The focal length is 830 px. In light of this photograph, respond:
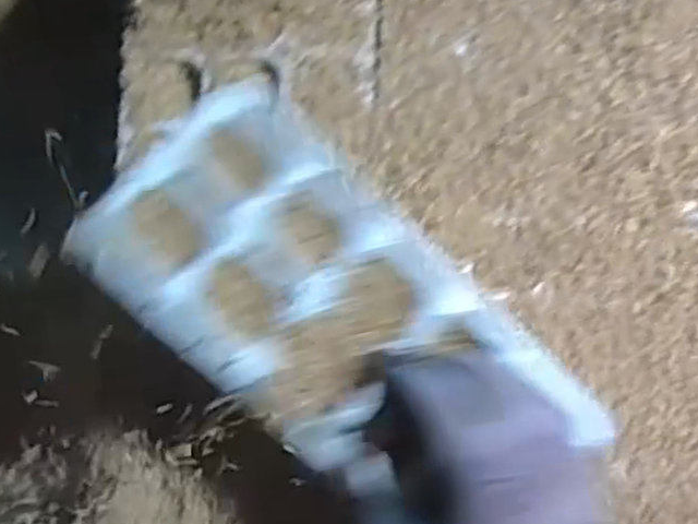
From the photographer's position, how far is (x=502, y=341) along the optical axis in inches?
18.28

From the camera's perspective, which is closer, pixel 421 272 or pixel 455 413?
pixel 455 413

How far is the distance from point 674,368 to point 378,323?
225 mm

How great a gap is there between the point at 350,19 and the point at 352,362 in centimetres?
26.6

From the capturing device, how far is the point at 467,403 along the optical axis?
16.03 inches

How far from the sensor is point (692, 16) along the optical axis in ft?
1.939

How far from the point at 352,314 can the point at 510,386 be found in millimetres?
93

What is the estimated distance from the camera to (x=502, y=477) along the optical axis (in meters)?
0.391

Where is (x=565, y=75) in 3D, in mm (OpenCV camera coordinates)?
(152, -130, 590)

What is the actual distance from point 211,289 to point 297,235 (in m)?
0.057

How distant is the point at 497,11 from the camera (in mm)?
598

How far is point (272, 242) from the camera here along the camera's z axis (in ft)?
1.503

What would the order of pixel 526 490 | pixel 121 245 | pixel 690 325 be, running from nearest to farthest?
pixel 526 490 < pixel 121 245 < pixel 690 325

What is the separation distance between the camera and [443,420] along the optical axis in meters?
0.401

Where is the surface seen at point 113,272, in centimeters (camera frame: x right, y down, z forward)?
(-12.1, 0.5, 42.6)

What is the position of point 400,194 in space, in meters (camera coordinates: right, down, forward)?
(0.035, -0.046, 0.570)

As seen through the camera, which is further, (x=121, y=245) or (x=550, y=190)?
(x=550, y=190)

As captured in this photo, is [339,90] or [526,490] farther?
[339,90]

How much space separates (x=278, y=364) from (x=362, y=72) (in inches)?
9.77

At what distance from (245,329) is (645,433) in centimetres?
28.1

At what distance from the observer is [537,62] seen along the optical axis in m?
0.591

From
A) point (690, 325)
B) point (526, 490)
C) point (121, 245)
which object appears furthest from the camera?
point (690, 325)

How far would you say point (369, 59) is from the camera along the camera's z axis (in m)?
0.598
